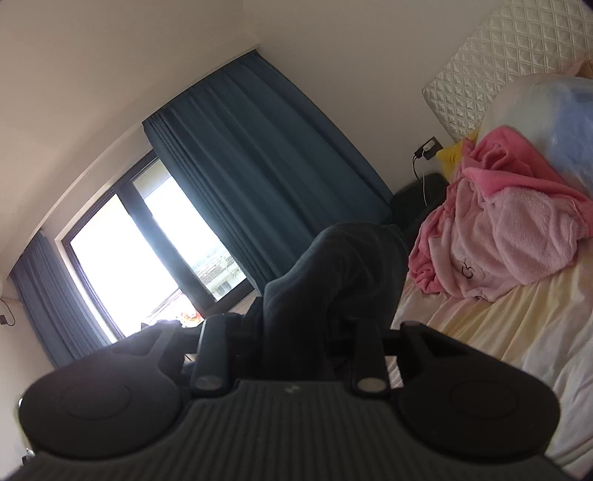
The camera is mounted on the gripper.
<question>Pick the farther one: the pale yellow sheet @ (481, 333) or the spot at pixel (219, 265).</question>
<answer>I'd go with the spot at pixel (219, 265).</answer>
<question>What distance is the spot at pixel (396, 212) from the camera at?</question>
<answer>Looks like 184.6cm.</answer>
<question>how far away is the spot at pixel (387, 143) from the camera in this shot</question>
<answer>That's 158.8cm.</answer>
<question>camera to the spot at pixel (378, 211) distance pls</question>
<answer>193.8cm.</answer>
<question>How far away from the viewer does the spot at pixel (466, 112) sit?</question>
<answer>Roughly 82.1cm.</answer>
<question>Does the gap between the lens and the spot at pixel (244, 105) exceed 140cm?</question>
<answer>Yep</answer>
